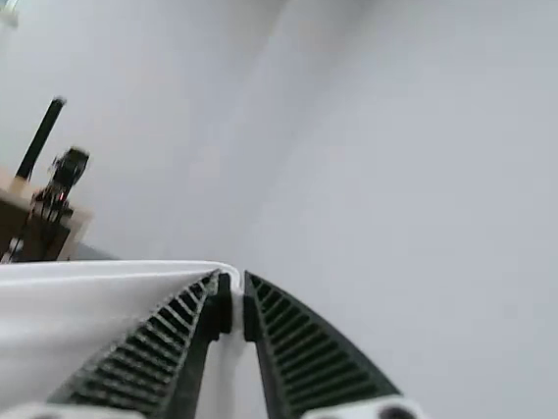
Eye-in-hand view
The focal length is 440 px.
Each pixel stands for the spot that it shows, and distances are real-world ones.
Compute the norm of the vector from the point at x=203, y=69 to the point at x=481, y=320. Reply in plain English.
Approximately 147.2 cm.

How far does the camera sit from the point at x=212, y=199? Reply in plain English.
The camera is 163.1 cm from the point at x=212, y=199.

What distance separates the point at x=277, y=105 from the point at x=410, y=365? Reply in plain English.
I'd say 101.3 cm.

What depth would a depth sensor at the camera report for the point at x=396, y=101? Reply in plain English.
Somewhere near 100.9 cm.

